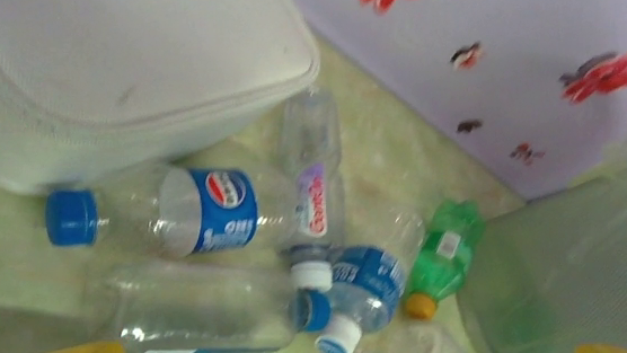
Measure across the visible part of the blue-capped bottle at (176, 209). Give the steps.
Real size ≈ 15.5 cm
Edges: (46, 220), (296, 199)
Size in pixels = √((296 − 46)² + (220 − 199)²) = 251 px
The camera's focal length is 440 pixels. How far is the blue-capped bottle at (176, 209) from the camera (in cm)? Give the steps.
Depth = focal length × real size ÷ size in pixels = 440 × 15.5 ÷ 251 = 27.2 cm
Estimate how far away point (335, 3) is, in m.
0.52
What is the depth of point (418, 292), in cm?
45.6
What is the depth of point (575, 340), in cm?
46.4
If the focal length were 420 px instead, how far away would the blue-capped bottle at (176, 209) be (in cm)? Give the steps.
Depth = focal length × real size ÷ size in pixels = 420 × 15.5 ÷ 251 = 25.9 cm
